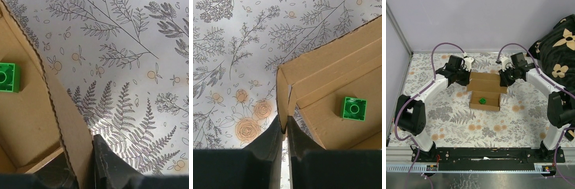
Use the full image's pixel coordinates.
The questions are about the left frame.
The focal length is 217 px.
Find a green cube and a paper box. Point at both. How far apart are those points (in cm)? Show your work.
Green cube: pixel (2, 77), depth: about 25.3 cm
Paper box: pixel (26, 118), depth: about 26.6 cm
Gap in the image plane: about 5.5 cm
Depth gap = 26.6 - 25.3 = 1.3 cm
Total distance = sqrt(gap in the image plane^2 + depth gap^2) = sqrt(5.5^2 + 1.3^2) = 5.7 cm
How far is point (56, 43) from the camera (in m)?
0.254
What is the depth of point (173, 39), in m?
0.227
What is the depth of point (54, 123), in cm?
26.2
